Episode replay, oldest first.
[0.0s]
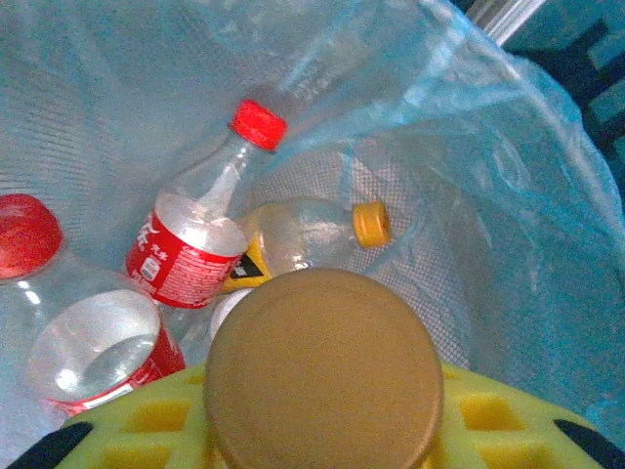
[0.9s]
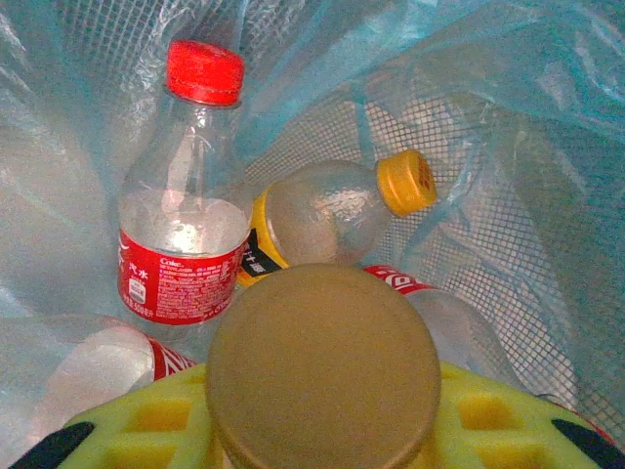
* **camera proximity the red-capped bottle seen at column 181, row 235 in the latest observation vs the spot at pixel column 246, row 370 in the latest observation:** The spot at pixel column 246, row 370 in the latest observation
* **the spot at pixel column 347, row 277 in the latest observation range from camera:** 7 centimeters
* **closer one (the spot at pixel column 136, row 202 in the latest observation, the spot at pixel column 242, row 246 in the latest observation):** The spot at pixel column 136, row 202 in the latest observation
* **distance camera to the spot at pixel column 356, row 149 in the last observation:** 21 centimeters
